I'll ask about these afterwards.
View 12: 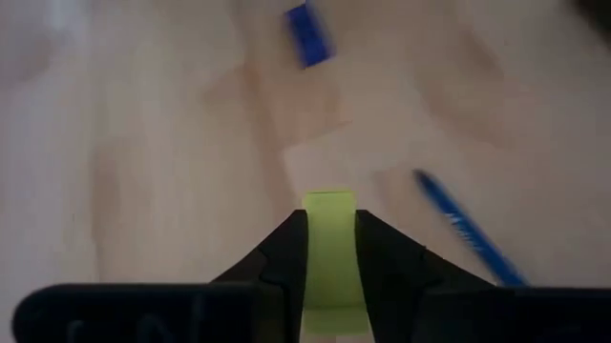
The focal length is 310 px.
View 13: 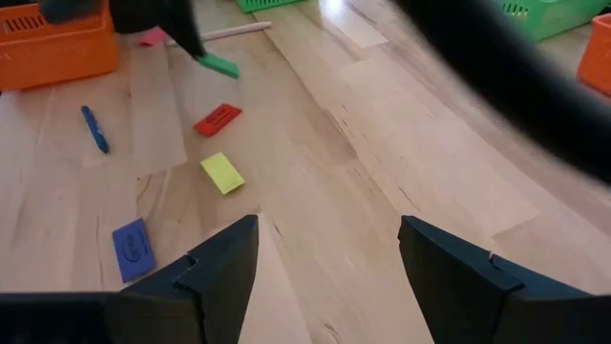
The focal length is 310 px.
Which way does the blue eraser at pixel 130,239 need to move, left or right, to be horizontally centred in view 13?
right
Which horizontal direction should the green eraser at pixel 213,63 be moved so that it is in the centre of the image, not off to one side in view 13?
right
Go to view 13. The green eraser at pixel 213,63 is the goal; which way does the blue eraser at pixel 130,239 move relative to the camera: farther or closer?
farther
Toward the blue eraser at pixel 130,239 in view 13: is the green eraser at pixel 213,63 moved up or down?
down
